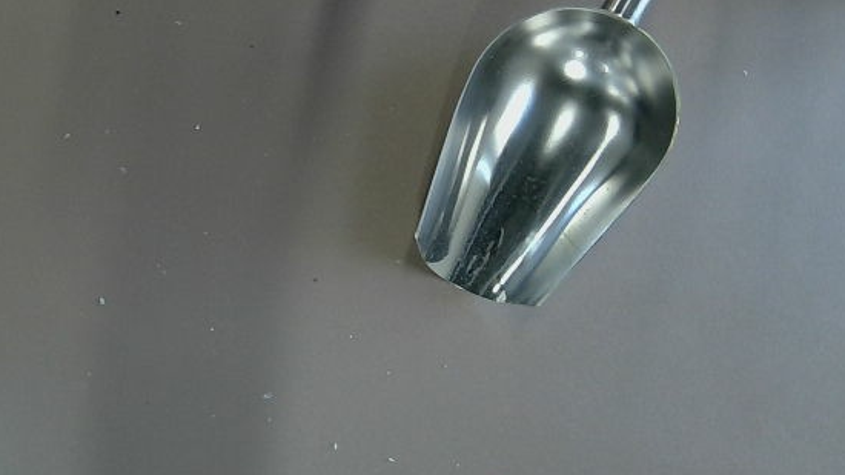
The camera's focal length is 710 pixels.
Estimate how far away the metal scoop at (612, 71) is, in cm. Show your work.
Real size ≈ 7.9 cm
Opposite edges: (543, 12), (676, 126)
Apparent size = sqrt((676 - 543)^2 + (126 - 12)^2) = 175 px
Distance from the camera = focal length * real size / apparent size = 710 * 7.9 / 175 = 32.1 cm
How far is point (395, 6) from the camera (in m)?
0.361
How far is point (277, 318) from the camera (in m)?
0.358
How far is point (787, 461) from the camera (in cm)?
36.3
